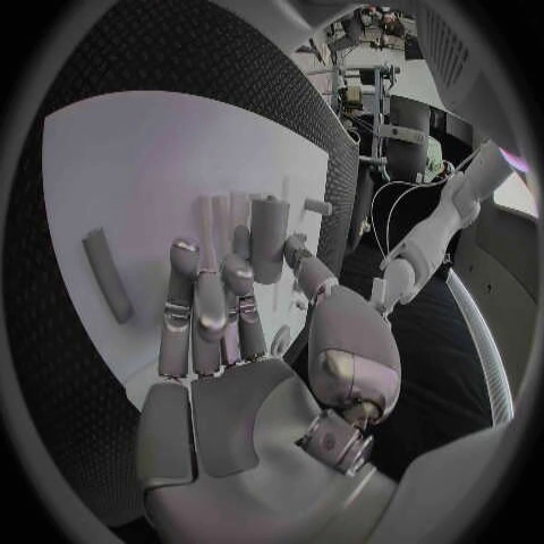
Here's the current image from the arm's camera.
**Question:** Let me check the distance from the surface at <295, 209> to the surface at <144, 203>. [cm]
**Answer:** 18.8 centimetres

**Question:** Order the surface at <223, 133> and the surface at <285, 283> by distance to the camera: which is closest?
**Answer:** The surface at <223, 133>

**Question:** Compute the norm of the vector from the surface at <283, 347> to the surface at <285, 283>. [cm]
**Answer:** 12.9 centimetres

